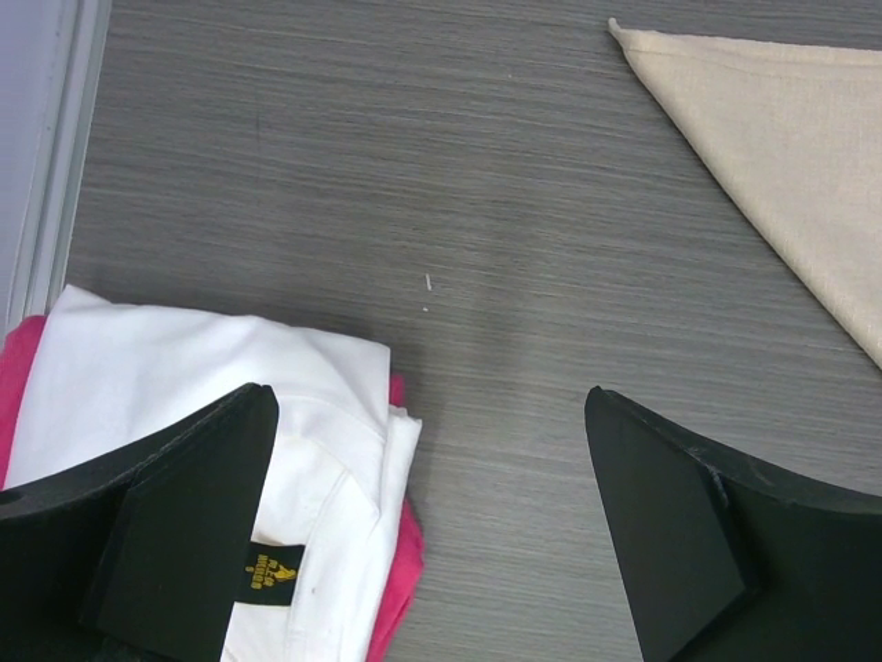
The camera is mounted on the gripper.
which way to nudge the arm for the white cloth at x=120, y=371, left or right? Left
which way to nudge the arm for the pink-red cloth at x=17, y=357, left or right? Left
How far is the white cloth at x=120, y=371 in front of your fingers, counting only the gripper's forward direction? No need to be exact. About 98 millimeters
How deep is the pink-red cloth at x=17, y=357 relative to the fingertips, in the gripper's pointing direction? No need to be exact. About 115 millimeters
